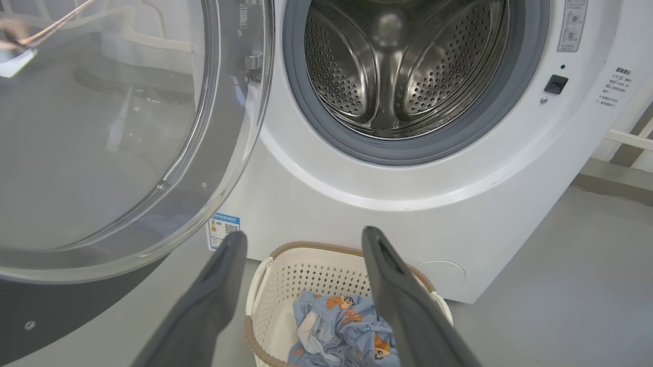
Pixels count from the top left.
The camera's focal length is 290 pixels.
pixel (530,60) camera depth = 36 cm
the cream basket @ (278,299) → pixel (165,280) length = 22 cm
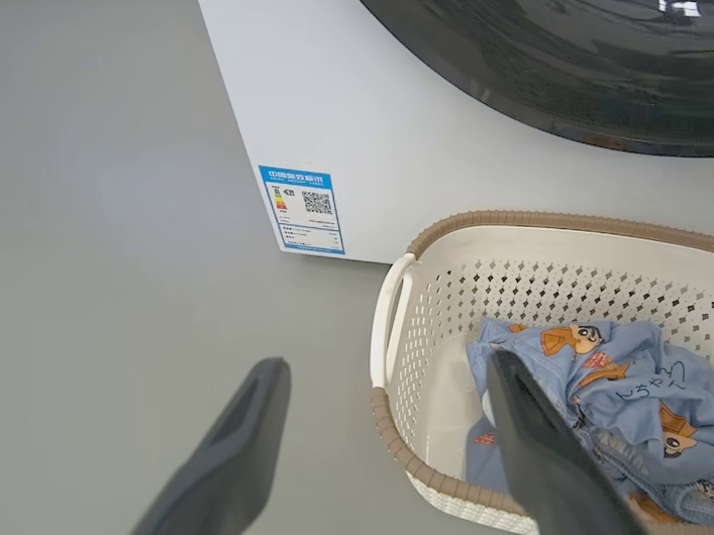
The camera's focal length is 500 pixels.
the blue label @ (304,211) camera depth = 47 cm
the blue label @ (304,211) → pixel (286,487) length = 24 cm
